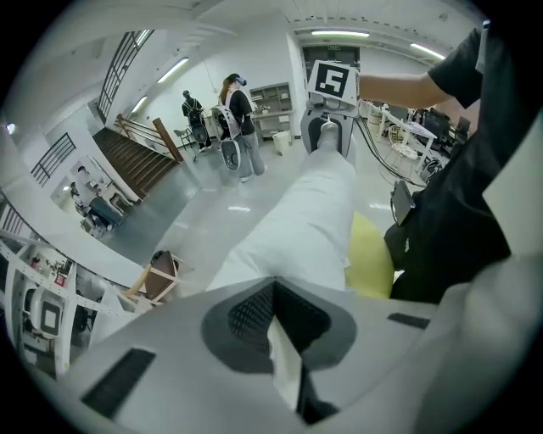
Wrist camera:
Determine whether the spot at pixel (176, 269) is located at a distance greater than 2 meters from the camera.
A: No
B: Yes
A
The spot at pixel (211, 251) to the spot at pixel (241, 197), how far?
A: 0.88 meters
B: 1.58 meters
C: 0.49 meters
A
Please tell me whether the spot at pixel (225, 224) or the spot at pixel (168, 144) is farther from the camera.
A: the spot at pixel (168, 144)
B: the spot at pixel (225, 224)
A
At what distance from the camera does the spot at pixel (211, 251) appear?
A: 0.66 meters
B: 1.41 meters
B
